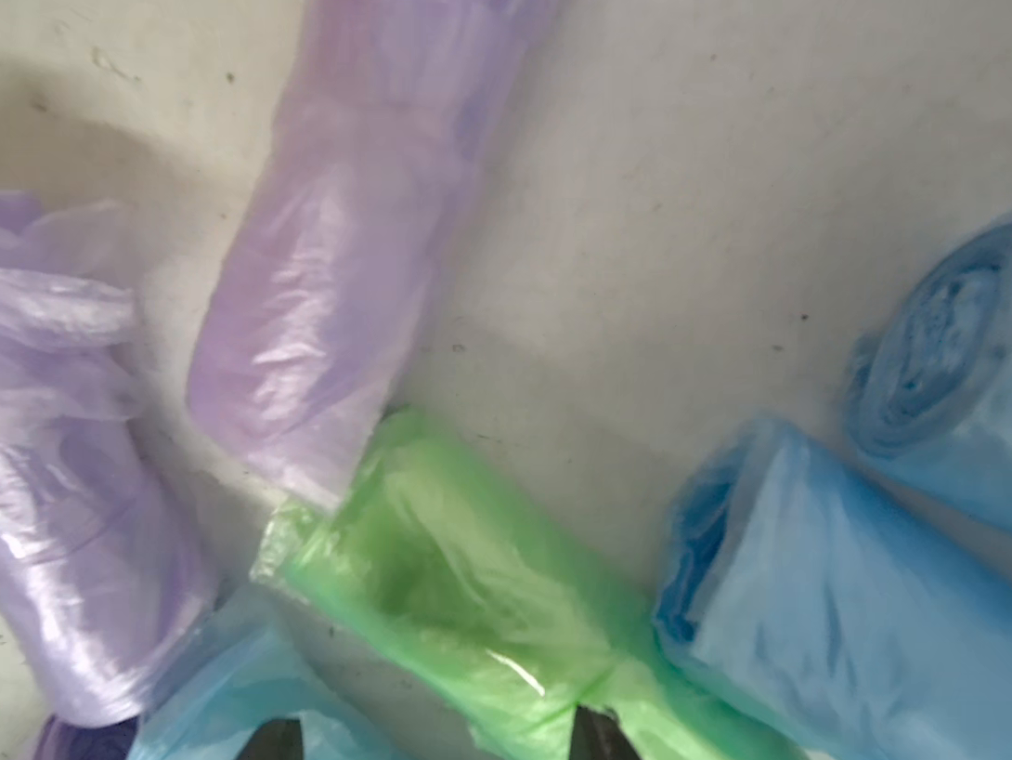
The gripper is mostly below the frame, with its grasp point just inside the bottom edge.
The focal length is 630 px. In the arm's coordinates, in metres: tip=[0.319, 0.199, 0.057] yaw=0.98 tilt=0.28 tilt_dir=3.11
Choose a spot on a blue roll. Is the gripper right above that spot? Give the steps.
Blue roll: at (830, 615)
Going straight down, the gripper lands at: (455, 672)
Offset right in the image ≈ 0.057 m
Offset up in the image ≈ 0.020 m
Image right, in the arm's axes = (cos(yaw), sin(yaw)) = (cos(0.98), sin(0.98)) = (0.557, 0.830)
Image up, in the arm's axes = (-sin(yaw), cos(yaw)) = (-0.830, 0.557)
Move = offset right × image right + offset up × image up = 0.057 × (0.557, 0.830) + 0.020 × (-0.830, 0.557) = (0.015, 0.058) m
Target = tip + move = (0.319, 0.199) + (0.015, 0.058) = (0.334, 0.257) m
Distance to move = √(0.015² + 0.058²) = 0.060 m
Lined up (within 0.02 m)? 0.060 ≥ 0.02, so no
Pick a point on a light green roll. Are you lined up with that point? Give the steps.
Light green roll: at (440, 565)
Going straight down, the gripper lands at: (455, 672)
Offset right in the image ≈ -0.004 m
Offset up in the image ≈ 0.018 m
Image right, in the arm's axes = (cos(yaw), sin(yaw)) = (cos(0.98), sin(0.98)) = (0.557, 0.830)
Image up, in the arm's axes = (-sin(yaw), cos(yaw)) = (-0.830, 0.557)
Move = offset right × image right + offset up × image up = -0.004 × (0.557, 0.830) + 0.018 × (-0.830, 0.557) = (-0.017, 0.007) m
Target = tip + move = (0.319, 0.199) + (-0.017, 0.007) = (0.302, 0.206) m
Distance to move = √((-0.017)² + 0.007²) = 0.018 m
Lined up (within 0.02 m)? 0.018 < 0.02, so yes
